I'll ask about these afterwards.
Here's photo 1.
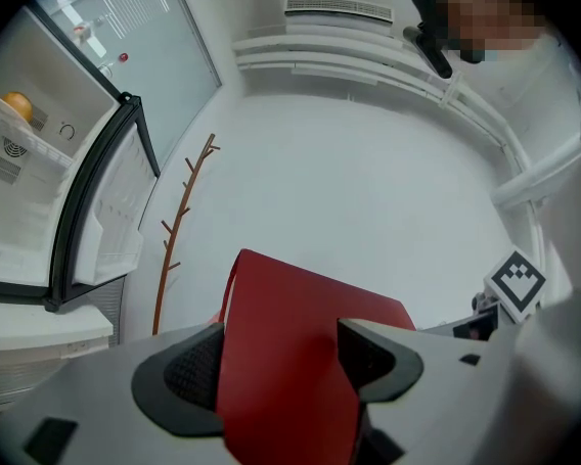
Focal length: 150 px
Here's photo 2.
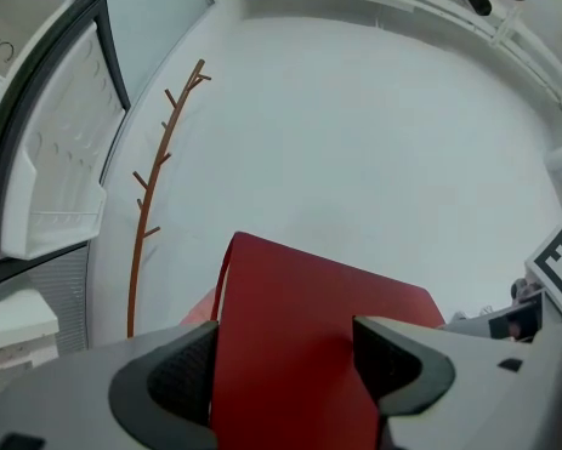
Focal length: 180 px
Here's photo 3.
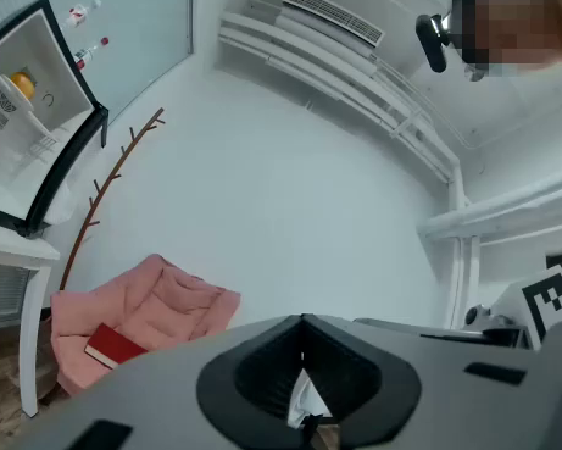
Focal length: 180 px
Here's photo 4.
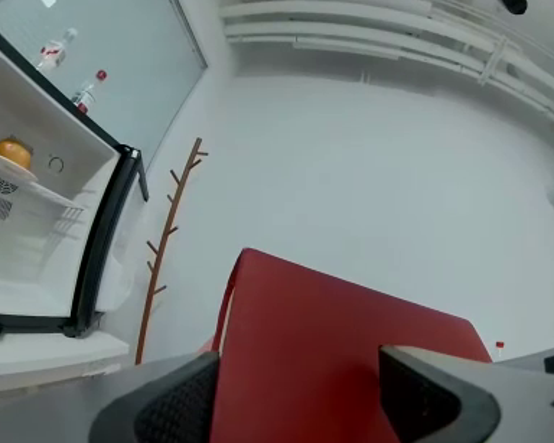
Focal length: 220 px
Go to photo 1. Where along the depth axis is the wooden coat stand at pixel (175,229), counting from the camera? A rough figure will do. Roughly 29 inches.
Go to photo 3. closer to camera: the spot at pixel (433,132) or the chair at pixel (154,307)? The chair at pixel (154,307).
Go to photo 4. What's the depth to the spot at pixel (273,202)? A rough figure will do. Roughly 50 inches.
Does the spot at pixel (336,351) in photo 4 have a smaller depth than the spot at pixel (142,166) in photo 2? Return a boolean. True
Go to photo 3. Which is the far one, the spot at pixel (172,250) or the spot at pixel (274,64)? The spot at pixel (274,64).
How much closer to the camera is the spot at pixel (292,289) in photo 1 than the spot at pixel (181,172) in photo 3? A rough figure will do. 43 inches.
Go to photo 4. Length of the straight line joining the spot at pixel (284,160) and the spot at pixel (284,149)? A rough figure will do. Roughly 4 inches.
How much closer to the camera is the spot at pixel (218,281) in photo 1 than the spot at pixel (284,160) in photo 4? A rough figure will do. 20 inches.
